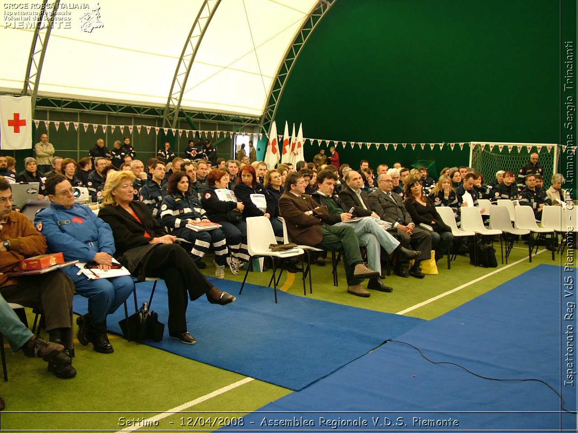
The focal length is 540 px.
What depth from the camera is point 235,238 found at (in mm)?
6164

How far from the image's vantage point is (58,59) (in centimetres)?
1334

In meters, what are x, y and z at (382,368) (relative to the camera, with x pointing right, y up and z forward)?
(0.61, -0.98, 3.47)

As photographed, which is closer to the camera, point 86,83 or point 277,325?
point 277,325

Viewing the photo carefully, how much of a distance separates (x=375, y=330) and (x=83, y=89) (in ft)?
41.4

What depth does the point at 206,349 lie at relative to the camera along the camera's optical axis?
3.77 meters

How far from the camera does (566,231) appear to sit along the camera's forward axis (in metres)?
7.83

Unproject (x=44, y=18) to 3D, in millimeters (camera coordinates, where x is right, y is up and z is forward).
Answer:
(-5522, 4490, 12164)

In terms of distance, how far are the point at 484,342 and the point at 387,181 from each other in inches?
116

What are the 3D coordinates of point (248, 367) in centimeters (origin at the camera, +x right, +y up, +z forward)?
(-26, -97, 344)

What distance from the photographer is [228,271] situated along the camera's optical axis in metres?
6.45

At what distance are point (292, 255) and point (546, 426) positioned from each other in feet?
9.35

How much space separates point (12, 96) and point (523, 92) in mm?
13002

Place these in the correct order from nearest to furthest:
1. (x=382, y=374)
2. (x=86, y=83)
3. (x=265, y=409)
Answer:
(x=265, y=409)
(x=382, y=374)
(x=86, y=83)

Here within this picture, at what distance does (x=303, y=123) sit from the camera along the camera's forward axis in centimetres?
1961

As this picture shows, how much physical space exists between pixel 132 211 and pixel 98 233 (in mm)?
395

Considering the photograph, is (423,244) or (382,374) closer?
(382,374)

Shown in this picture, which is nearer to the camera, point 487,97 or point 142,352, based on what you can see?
point 142,352

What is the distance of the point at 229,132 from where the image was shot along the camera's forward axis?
19109mm

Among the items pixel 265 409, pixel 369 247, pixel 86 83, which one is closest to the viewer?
pixel 265 409

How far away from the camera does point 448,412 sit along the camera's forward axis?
2879 millimetres

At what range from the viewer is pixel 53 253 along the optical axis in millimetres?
3521

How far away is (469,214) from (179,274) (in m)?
4.89
